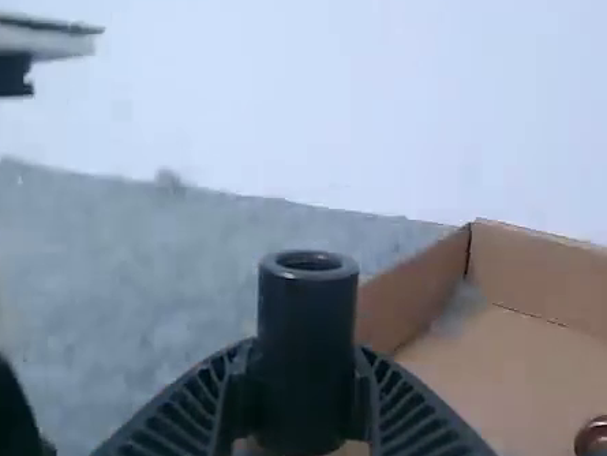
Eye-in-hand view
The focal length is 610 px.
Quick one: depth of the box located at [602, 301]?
~26.2 cm

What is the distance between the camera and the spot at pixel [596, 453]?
~17.8 cm

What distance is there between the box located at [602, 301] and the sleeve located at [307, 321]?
~20.1 cm

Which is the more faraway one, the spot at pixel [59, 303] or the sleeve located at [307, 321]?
the spot at pixel [59, 303]

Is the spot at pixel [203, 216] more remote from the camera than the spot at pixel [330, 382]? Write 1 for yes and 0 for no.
1

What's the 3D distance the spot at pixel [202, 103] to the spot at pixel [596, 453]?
~40.6 cm

